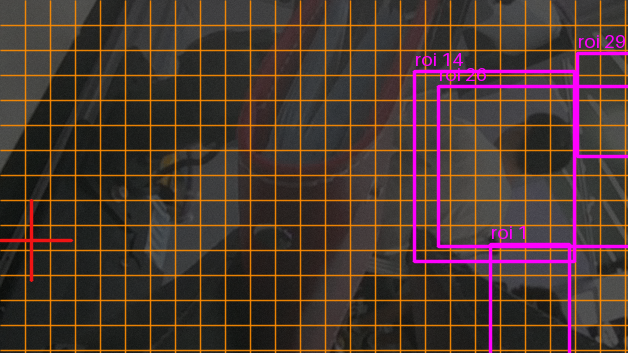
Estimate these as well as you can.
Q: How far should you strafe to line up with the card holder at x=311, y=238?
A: left by 0.002 m
